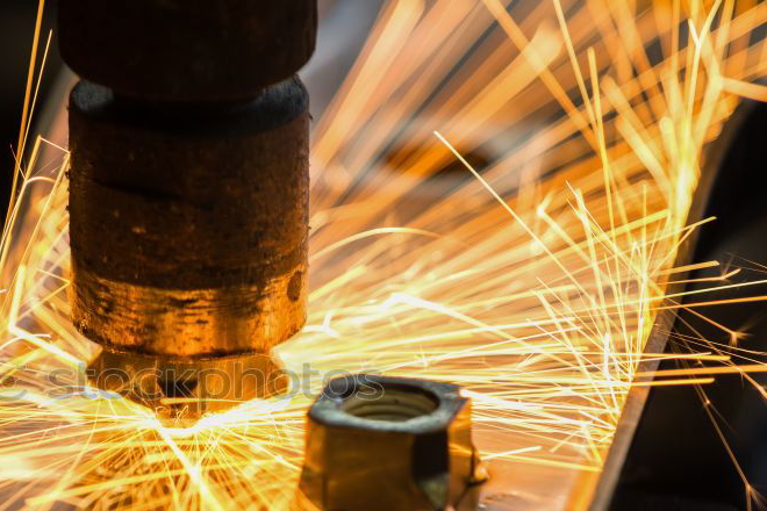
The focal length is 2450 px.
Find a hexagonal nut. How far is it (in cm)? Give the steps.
Position in the image: (391, 448)
Opposite edges: (307, 437), (479, 462)
Apparent size = √((479 − 307)² + (462 − 437)²) = 174 px
Actual size ≈ 1.5 cm
Depth = focal length × actual size ÷ apparent size = 2450 × 1.5 ÷ 174 = 21.1 cm
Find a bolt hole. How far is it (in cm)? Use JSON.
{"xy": [391, 404], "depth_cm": 21.3}
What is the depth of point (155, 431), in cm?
22.6
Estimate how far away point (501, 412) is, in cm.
23.1
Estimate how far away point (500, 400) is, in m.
0.232
